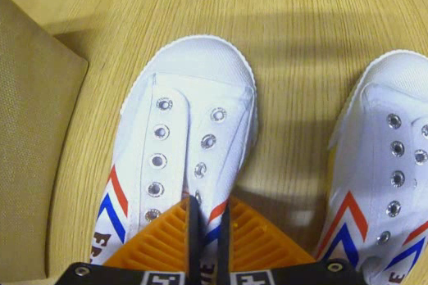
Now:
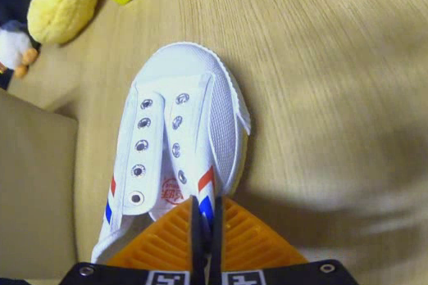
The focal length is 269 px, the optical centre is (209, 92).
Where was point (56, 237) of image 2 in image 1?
[24, 223]
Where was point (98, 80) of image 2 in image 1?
[135, 18]
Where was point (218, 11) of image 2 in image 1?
[338, 1]
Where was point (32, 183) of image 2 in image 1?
[8, 145]
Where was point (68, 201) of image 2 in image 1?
[48, 174]
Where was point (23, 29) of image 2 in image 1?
out of view
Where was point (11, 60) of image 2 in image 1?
out of view
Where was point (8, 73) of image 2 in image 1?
out of view
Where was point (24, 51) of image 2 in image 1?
out of view
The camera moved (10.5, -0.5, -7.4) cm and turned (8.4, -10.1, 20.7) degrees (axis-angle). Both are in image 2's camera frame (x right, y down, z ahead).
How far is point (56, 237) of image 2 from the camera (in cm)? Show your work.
Match in image 1: (24, 223)
Lens distortion: too large to triangulate
Estimated depth ≈ 22.0 cm
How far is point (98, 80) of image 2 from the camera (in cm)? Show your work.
Match in image 1: (135, 18)
Lens distortion: too large to triangulate
Estimated depth ≈ 34.9 cm
